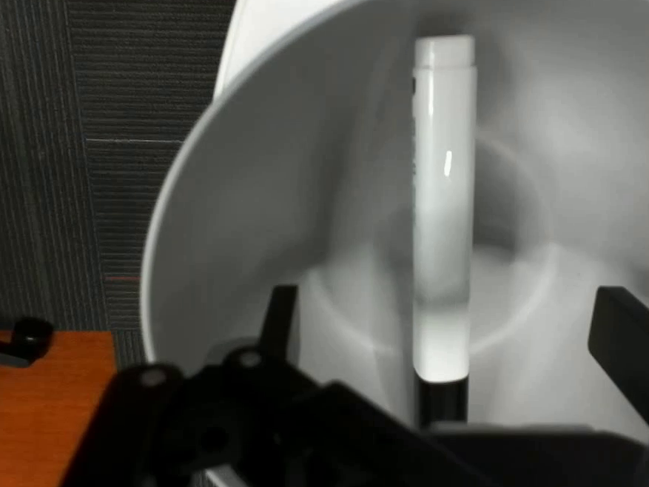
gray bowl (x, y) = (x=648, y=125)
depth to the pen at pixel (x=442, y=215) (centimeters) = 17.0
